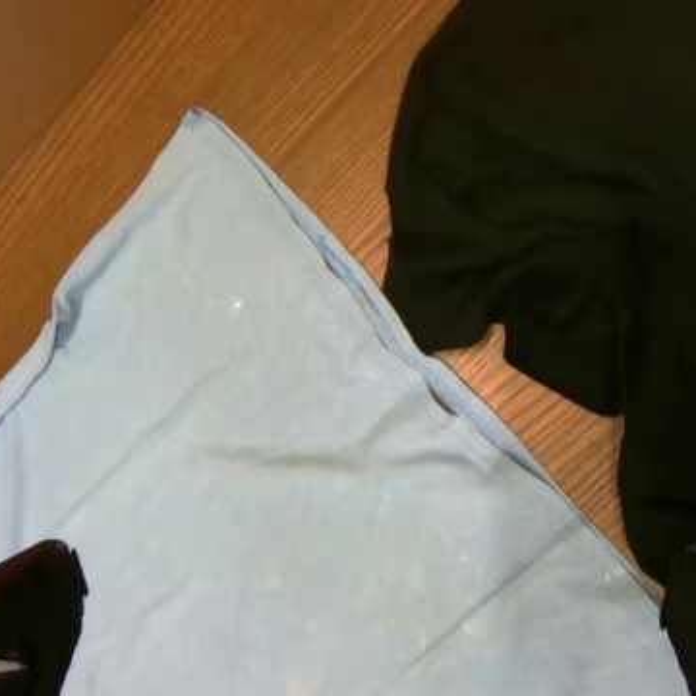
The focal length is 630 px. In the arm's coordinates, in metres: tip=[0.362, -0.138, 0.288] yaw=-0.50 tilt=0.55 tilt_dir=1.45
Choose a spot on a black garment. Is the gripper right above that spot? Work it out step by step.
Black garment: pixel (695, 173)
Going straight down, the gripper lands at: (481, 440)
Gap right in the image: about 0.122 m
Gap up in the image: about 0.153 m
Image right, in the arm's axes = (cos(yaw), sin(yaw)) = (cos(-0.50), sin(-0.50)) = (0.878, -0.479)
Image up, in the arm's axes = (-sin(yaw), cos(yaw)) = (0.479, 0.878)
Move = gap right * image right + gap up * image up = 0.122 * (0.878, -0.479) + 0.153 * (0.479, 0.878) = (0.180, 0.076) m
Target = tip + move = (0.362, -0.138) + (0.180, 0.076) = (0.542, -0.062) m
Length of the move = sqrt(0.180^2 + 0.076^2) = 0.195 m
Lined up (within 0.02 m)? 0.195 >= 0.02, so no
